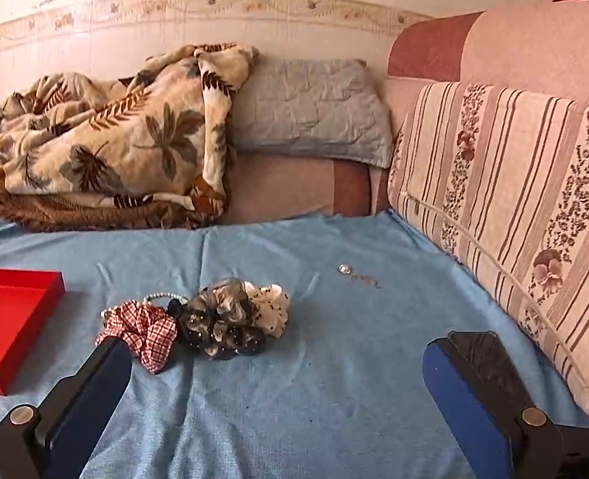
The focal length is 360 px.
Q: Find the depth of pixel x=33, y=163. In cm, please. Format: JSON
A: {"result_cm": 62.3}
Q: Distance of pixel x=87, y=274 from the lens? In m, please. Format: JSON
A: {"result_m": 0.529}
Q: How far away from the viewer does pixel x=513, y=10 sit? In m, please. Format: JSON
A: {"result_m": 0.484}
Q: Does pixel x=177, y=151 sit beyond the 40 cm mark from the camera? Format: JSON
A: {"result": true}
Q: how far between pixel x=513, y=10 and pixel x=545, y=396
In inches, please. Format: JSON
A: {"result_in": 26.0}
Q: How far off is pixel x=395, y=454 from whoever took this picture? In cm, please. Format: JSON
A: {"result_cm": 28.0}
